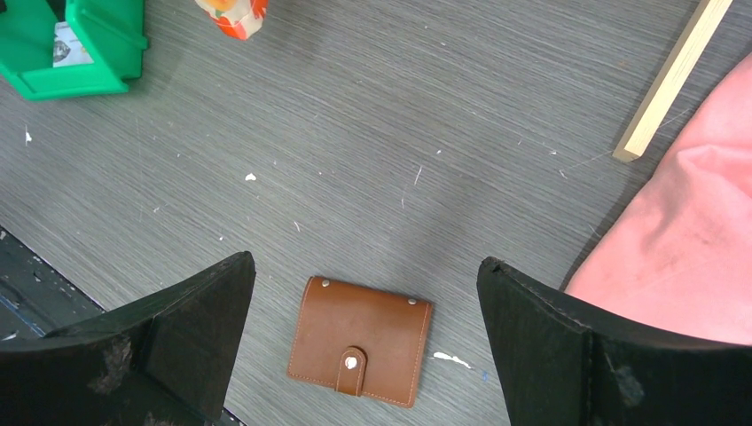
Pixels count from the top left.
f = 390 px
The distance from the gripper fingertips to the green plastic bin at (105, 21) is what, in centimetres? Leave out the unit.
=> 35
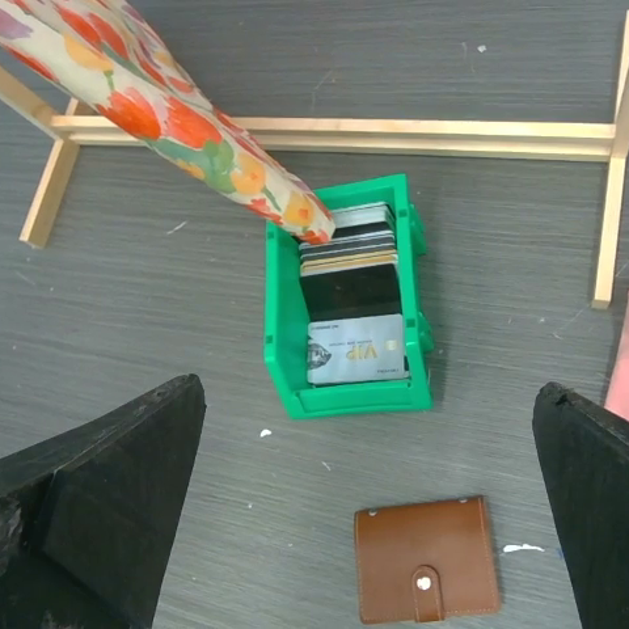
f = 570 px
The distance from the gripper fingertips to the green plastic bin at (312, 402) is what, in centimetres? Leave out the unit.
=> 32
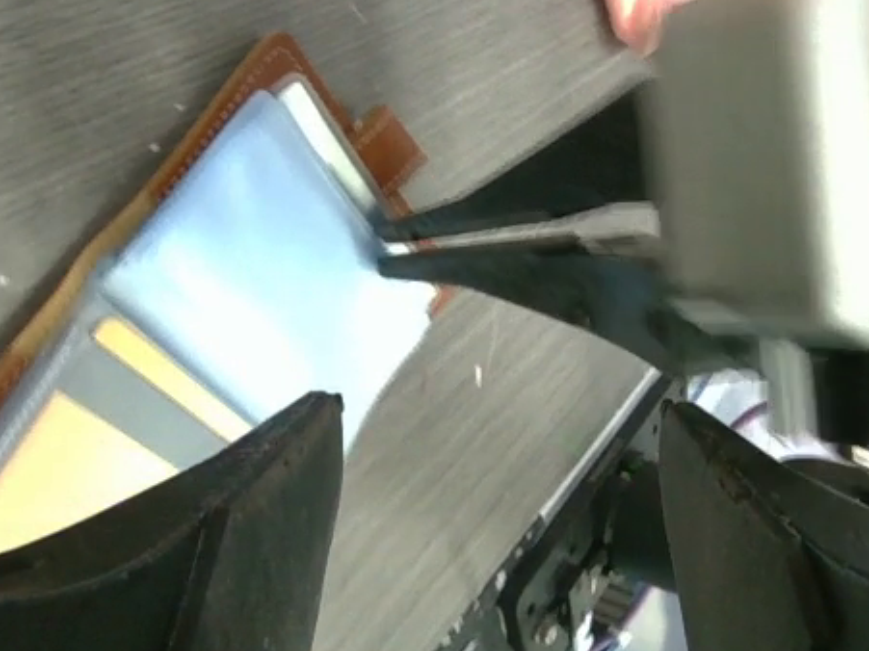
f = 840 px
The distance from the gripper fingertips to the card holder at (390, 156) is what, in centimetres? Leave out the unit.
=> 13
